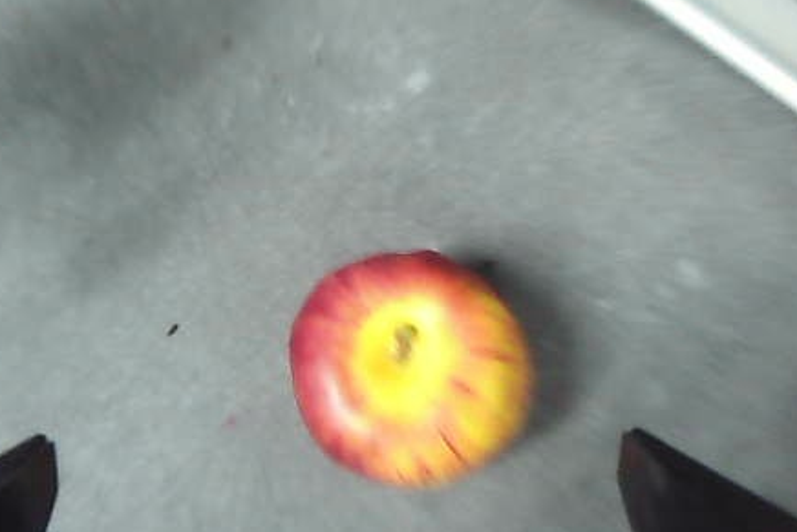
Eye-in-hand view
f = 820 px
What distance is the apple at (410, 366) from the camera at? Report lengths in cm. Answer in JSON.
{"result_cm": 23.5}
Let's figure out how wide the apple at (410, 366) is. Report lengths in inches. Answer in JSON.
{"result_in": 2.8}
